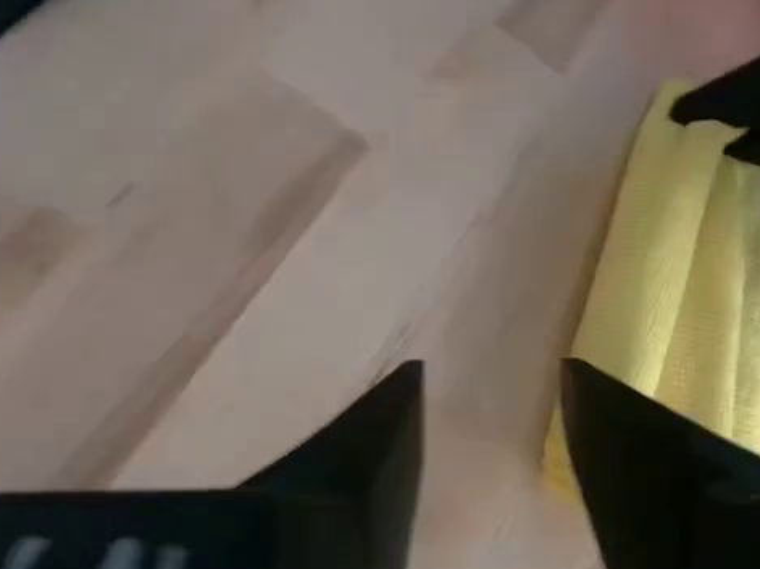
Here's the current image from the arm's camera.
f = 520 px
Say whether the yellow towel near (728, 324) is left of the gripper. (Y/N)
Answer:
N
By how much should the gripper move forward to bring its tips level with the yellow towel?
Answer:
7.2 centimetres
